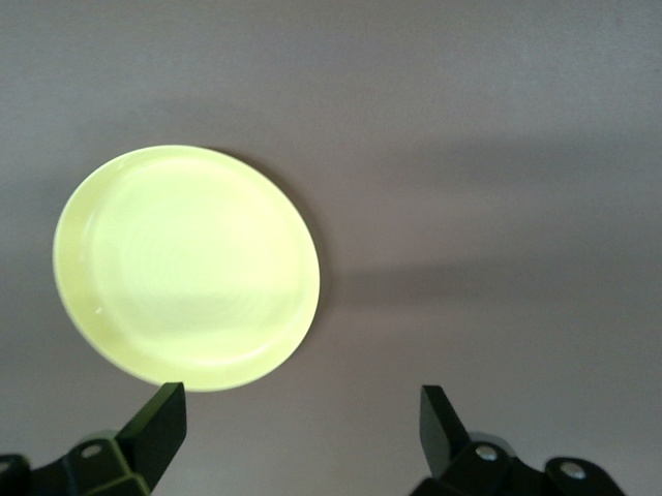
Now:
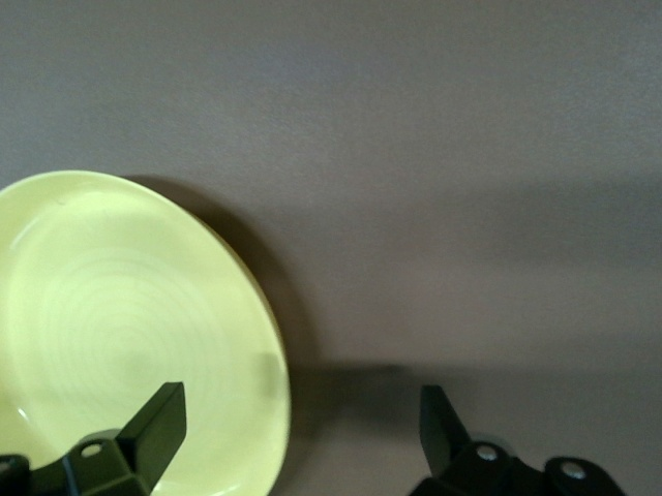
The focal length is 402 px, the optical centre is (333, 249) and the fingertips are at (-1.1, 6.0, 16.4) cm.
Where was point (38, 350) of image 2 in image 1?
[118, 270]
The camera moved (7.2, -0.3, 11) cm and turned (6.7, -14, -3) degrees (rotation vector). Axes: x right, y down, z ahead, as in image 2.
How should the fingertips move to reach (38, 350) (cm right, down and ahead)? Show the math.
Match in image 1: (118, 270)
Lens distortion: small
Corrected for the turn = (118, 270) rotated by (-6.7, 14, 3) degrees = (228, 306)
Parallax in x = 228 - 38 = 190 px
Pixels from centre = 228 - 333 = -105 px
Depth = (focal length × move right - pixels from centre × move ahead) / parallax = (402 × 7.2 - (-105) × 11) / 190 = (2894.4 - (-1155)) / 190 = 4049.4 / 190 = 21.3 cm
Right of the camera ≈ -15.8 cm
Down from the camera ≈ 5.4 cm
Offset = (right, down, depth) - fingertips = (-15.8, 5.4, 21.3) - (-1.1, 6.0, 16.4) = (-14.7, -0.6, 4.9) cm
If I closed now, would that point be between the fingertips? no
